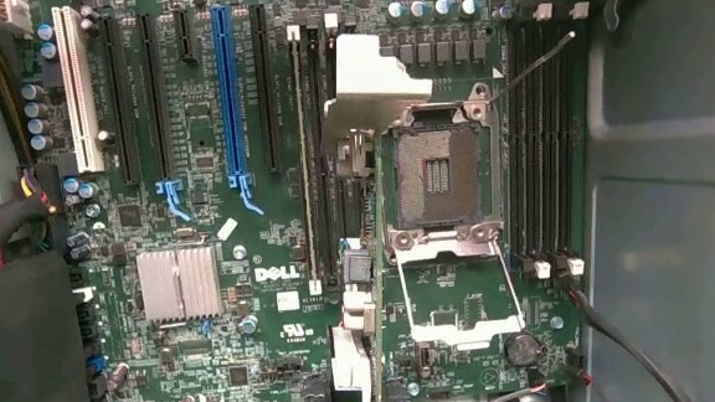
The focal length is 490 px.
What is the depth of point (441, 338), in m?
0.256
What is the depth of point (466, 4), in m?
0.267
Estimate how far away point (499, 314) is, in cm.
30.9
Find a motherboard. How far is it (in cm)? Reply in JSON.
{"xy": [247, 221], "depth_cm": 29.0}
